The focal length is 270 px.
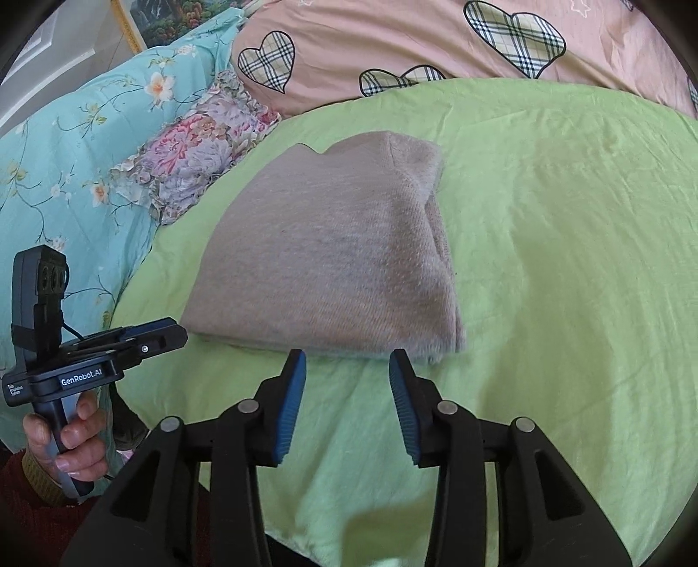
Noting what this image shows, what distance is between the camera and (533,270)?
16.5cm

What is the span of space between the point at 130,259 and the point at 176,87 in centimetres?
47.6

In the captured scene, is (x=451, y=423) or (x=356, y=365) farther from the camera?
(x=356, y=365)

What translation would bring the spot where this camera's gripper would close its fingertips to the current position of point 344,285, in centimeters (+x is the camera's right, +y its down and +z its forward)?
(-0.2, -3.7, 3.2)

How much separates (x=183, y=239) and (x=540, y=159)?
58.5cm

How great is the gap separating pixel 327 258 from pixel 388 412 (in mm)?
102

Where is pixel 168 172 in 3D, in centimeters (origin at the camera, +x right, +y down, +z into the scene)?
(-41.4, -26.9, 48.2)

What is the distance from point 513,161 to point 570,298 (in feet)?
0.689

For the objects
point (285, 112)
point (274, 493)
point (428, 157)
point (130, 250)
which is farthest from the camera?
point (285, 112)

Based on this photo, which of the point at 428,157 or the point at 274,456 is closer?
the point at 274,456

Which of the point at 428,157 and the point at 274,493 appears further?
the point at 428,157

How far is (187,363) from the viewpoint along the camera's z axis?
0.720 ft

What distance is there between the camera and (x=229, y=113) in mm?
557

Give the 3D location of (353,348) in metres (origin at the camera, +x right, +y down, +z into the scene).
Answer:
(0.004, 0.035, 0.153)

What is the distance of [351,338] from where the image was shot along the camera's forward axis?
0.149 metres

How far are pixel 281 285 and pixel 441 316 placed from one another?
10.2 centimetres

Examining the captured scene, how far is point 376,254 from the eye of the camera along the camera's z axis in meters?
0.166

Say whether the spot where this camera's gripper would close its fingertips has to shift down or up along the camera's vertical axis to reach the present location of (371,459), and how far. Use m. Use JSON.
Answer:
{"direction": "down", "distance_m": 0.060}

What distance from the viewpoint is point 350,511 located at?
0.111 meters

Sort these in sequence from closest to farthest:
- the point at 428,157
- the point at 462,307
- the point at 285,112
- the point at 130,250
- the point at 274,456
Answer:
the point at 274,456 → the point at 462,307 → the point at 428,157 → the point at 130,250 → the point at 285,112

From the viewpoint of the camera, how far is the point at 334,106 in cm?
53.0

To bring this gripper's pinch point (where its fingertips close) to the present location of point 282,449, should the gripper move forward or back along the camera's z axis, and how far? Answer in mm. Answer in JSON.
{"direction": "back", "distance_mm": 61}

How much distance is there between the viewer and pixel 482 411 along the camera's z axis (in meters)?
0.123

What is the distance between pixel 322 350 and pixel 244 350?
7.8 centimetres

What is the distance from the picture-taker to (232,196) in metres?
0.467

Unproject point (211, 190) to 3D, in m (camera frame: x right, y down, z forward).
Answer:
(-0.316, -0.227, 0.544)

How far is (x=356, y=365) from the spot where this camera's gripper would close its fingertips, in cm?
3.9
